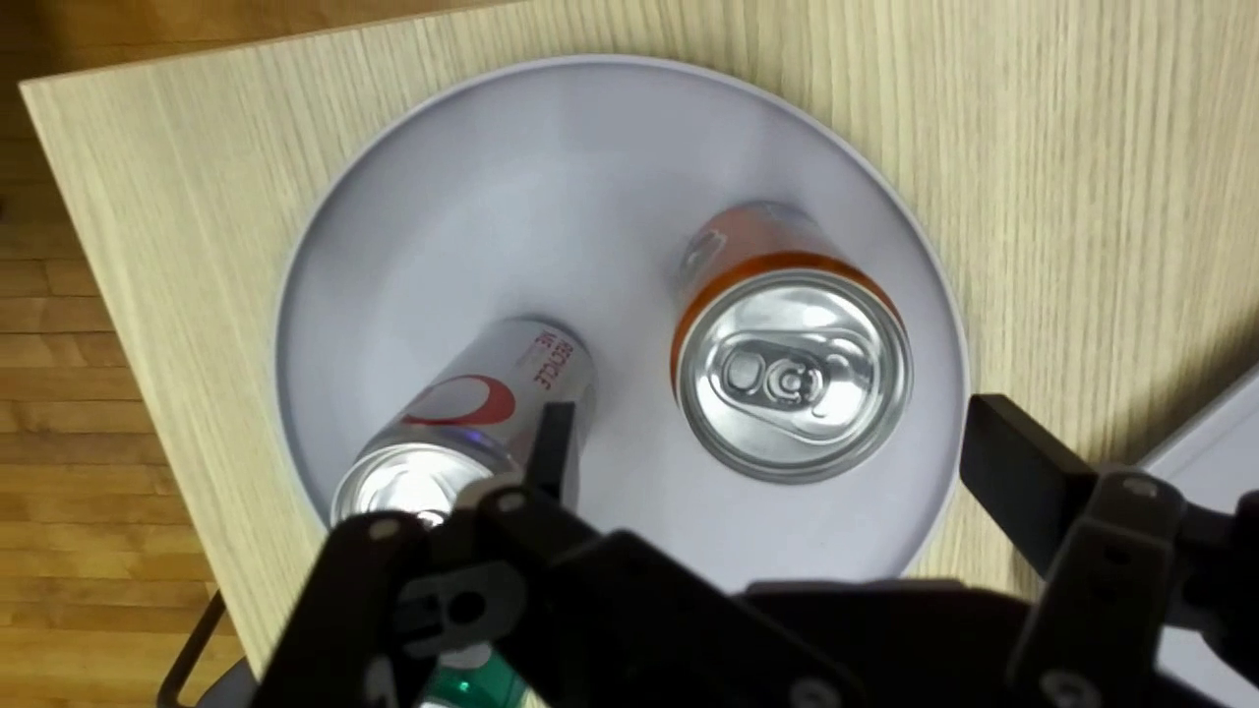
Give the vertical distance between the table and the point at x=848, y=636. Its height is 7.6 inches.
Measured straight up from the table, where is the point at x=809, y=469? It's 4.1 inches up.
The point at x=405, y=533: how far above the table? Its height is 6.9 inches.
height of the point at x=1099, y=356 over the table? It's 0.0 inches up.
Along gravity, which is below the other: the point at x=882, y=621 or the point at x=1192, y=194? It's the point at x=1192, y=194.
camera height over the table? The camera is at 10.3 inches.
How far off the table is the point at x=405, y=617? Its height is 7.3 inches.
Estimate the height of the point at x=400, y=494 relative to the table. Its height is 4.3 inches.
